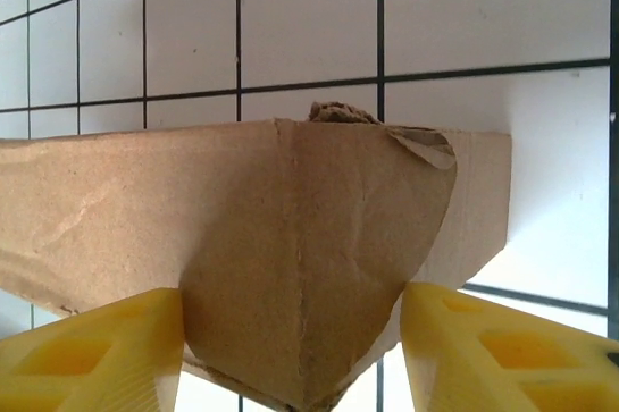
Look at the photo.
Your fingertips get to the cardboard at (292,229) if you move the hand 1 millimeter left, 27 millimeters up and 9 millimeters back.
